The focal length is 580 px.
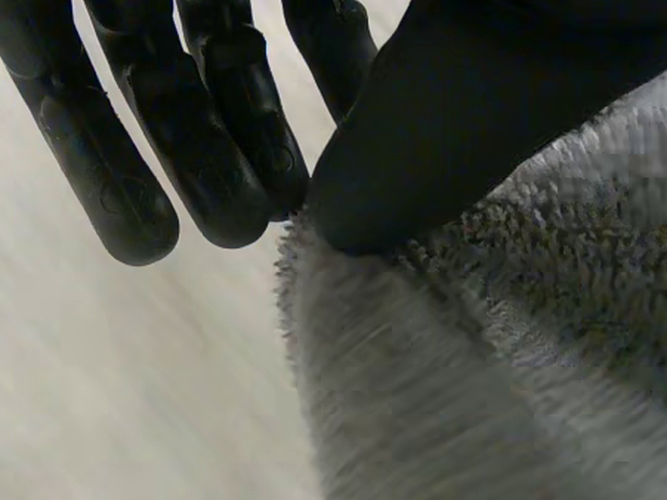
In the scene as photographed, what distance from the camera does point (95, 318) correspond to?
1.641 feet

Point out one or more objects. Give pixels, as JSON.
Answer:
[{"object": "towel", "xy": [534, 395]}]

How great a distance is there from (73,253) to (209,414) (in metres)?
0.190

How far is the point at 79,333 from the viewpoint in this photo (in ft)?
1.614

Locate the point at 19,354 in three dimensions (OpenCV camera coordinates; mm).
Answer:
(-263, 88, 469)

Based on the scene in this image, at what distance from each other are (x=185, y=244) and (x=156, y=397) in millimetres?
144

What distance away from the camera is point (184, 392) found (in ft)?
1.688

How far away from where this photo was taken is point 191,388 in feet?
1.701

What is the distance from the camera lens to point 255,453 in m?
0.526

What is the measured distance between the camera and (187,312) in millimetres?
534

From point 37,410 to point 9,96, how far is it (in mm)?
287

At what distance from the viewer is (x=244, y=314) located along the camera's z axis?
0.555 m

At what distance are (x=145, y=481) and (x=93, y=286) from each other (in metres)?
0.175

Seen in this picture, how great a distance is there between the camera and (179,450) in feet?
1.643

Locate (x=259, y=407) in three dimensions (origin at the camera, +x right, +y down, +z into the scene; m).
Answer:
(-0.069, 0.147, 0.538)
